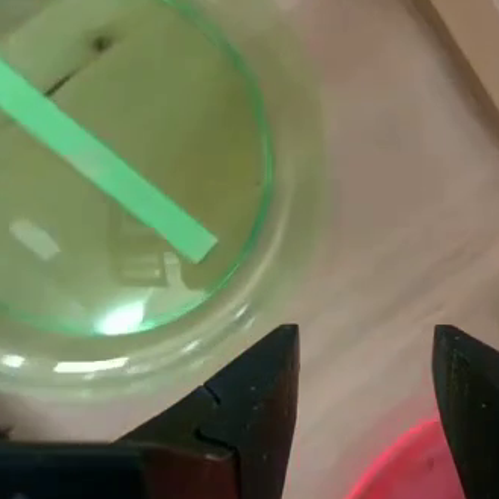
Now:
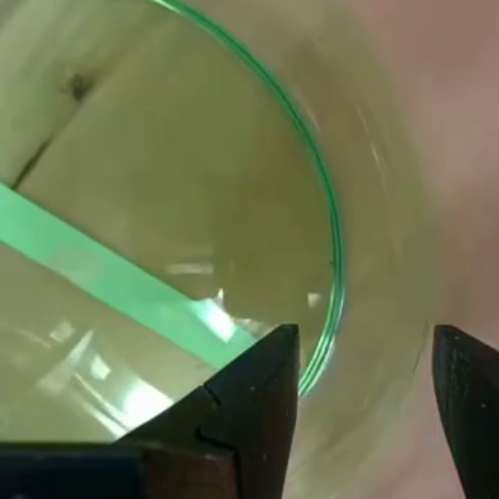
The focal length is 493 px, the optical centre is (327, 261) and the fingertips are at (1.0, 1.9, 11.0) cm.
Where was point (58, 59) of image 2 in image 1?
[90, 25]
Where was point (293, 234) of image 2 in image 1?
[235, 159]
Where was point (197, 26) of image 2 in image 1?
[185, 18]
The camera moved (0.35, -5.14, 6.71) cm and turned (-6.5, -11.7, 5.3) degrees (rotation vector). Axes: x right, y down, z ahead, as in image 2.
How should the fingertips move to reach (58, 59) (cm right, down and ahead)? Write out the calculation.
In image 1: (90, 25)
Lens distortion: small
With the camera's turn undone = (90, 25) rotated by (6.5, 11.7, -5.3) degrees = (172, -7)
Parallax in x = 172 − 58 = 114 px
Pixels from centre = 172 − 327 = -155 px
Depth = (focal length × move right − pixels from centre × move ahead) ÷ parallax = (493 × 0.35 − (-155) × 6.71) ÷ 114 = (172.55 − (-1040.05)) ÷ 114 = 1212.6 ÷ 114 = 10.6 cm
Right of the camera = (x − centre x) × depth ÷ focal length = (58 − 327) × 10.6 ÷ 493 = -5.8 cm
Down from the camera = (y − centre y) × depth ÷ focal length = (59 − 261) × 10.6 ÷ 493 = -4.3 cm
From the fingertips = (right, down, depth) − fingertips = (-5.8, -4.3, 10.6) − (1.0, 1.9, 11.0) = (-6.8, -6.2, -0.4) cm
Would the fingertips close on that exact spot? no
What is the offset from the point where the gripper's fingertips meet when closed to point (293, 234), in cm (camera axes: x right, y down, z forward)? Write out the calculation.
In image 1: (235, 159)
Lens distortion: small
With the camera's turn undone = (235, 159) rotated by (6.5, 11.7, -5.3) degrees = (324, 106)
Parallax in y = 106 − 234 = -128 px
Pixels from centre = 106 − 261 = -155 px
Depth = (focal length × move down − pixels from centre × move ahead) ÷ parallax = (493 × (-5.14) − (-155) × 6.71) ÷ (-128) = (-2534.02 − (-1040.05)) ÷ (-128) = -1493.97 ÷ (-128) = 11.7 cm
Right of the camera = (x − centre x) × depth ÷ focal length = (293 − 327) × 11.7 ÷ 493 = -0.8 cm
Down from the camera = (y − centre y) × depth ÷ focal length = (234 − 261) × 11.7 ÷ 493 = -0.6 cm
From the fingertips = (right, down, depth) − fingertips = (-0.8, -0.6, 11.7) − (1.0, 1.9, 11.0) = (-1.8, -2.5, 0.7) cm
Would the fingertips close on that exact spot? no
